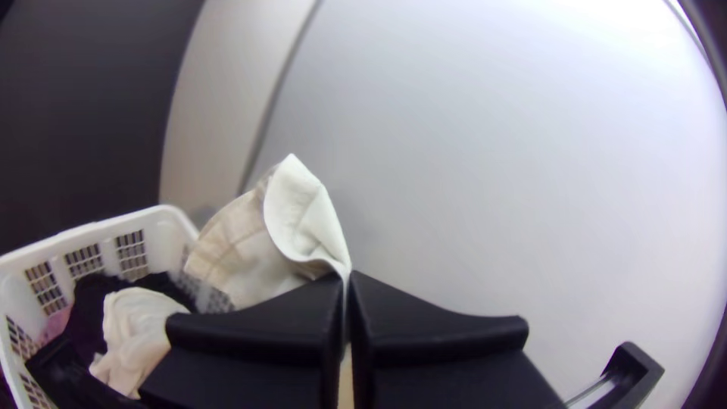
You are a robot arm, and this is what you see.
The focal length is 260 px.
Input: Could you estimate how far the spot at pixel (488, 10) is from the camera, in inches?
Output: From the lens, the spot at pixel (488, 10) is about 13.1 in away.
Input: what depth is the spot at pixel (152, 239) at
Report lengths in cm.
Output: The depth of the spot at pixel (152, 239) is 51.8 cm.
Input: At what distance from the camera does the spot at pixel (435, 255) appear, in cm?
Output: The spot at pixel (435, 255) sits 50.8 cm from the camera.
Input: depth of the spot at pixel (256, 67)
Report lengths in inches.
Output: From the viewpoint of this photo, the spot at pixel (256, 67) is 24.0 in away.
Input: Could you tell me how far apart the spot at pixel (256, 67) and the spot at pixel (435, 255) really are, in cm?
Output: Taking depth into account, the spot at pixel (256, 67) and the spot at pixel (435, 255) are 65.1 cm apart.
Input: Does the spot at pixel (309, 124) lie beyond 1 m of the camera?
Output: no
